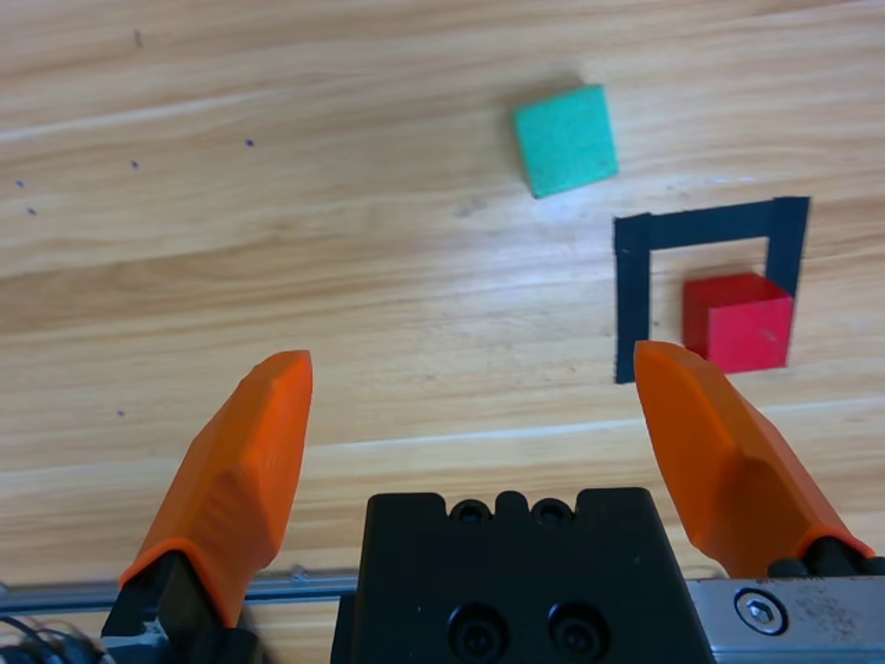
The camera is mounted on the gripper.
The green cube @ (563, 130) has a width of 0.040 meters.
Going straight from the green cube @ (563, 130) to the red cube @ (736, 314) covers 0.127 meters.
